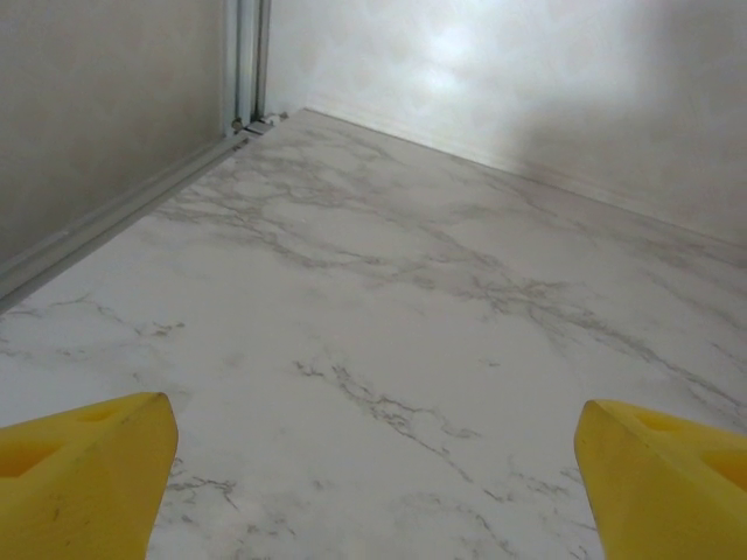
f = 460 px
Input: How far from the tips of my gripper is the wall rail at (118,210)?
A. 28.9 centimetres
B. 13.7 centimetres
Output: A
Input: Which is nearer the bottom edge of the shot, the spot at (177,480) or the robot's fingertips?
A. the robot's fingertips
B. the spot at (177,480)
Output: B
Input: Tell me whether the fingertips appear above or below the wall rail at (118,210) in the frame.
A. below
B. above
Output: A
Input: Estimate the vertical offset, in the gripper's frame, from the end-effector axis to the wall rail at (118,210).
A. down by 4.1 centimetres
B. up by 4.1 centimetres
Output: A
